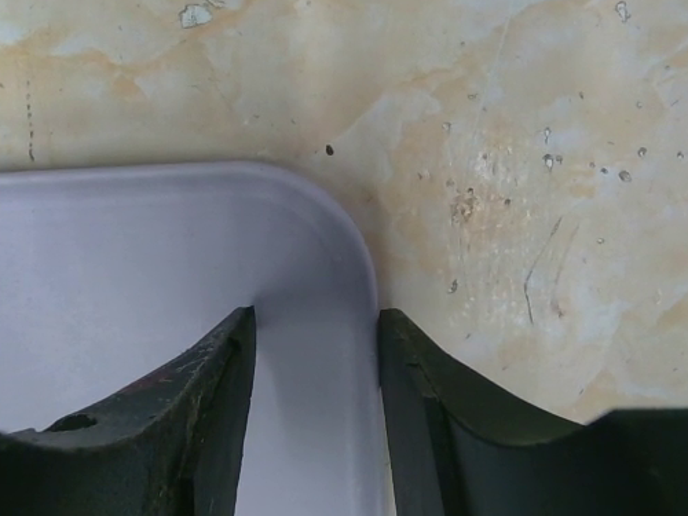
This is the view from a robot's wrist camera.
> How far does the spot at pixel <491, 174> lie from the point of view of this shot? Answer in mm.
145 millimeters.
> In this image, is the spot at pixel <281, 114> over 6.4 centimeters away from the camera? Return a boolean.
True
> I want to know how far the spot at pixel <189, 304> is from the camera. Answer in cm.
15.2 centimeters.
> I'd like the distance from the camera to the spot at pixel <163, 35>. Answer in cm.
13.9 centimeters.
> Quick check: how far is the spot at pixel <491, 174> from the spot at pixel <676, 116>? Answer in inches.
2.0 inches.
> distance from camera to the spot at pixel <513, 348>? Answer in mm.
155 millimeters.
